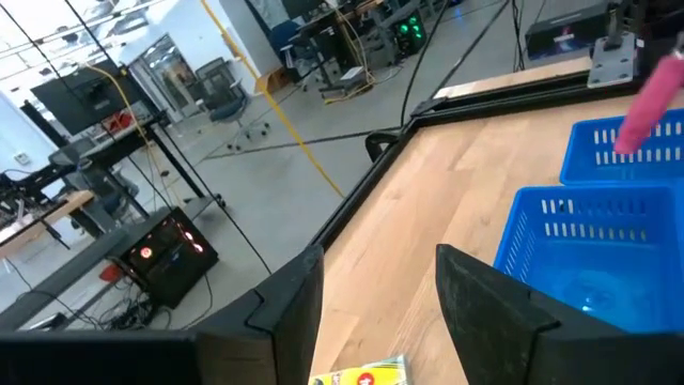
How deep is the blue tray at (590, 245) relative to the fingertips, in the gripper's pointing direction? [cm] Answer: 17.9
How far do I need to slide sideways to line up with the blue tray at (590, 245)? [cm] Answer: right 21.1
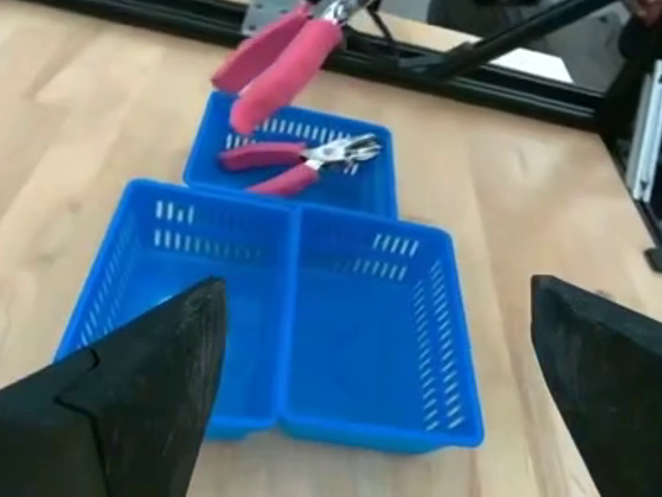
How deep is the pliers at (347, 150) relative to the fingertips, in the gripper's pointing direction? [cm] Answer: 31.7
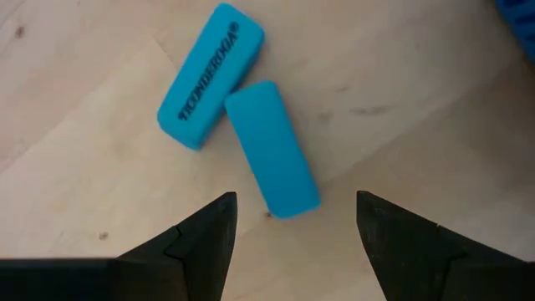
How deep is the light-blue eraser at (221, 57) relative to the fingertips, in the gripper's pointing direction? [cm] Answer: 0.9
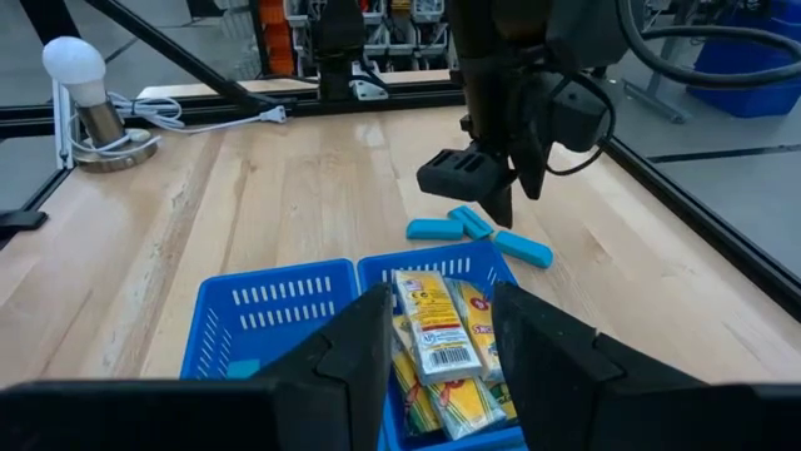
How deep is the small blue bin at (471, 262) relative to the fingertips, in the gripper's pointing direction? [cm] Answer: 21.0
